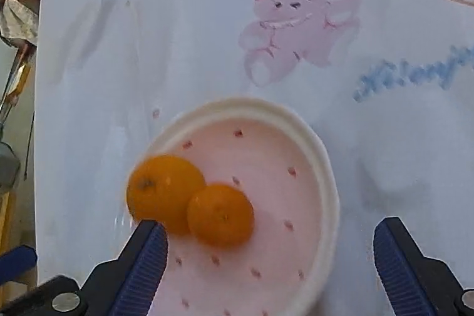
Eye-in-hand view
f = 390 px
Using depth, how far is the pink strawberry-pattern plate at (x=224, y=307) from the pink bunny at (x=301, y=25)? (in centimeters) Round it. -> Around 23 cm, point to point.
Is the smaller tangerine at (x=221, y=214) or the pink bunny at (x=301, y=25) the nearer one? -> The smaller tangerine is nearer the lens.
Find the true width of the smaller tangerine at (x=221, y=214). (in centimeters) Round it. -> About 4 cm, judging by the image.
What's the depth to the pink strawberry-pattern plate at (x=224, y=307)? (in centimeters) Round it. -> 25 cm, roughly.
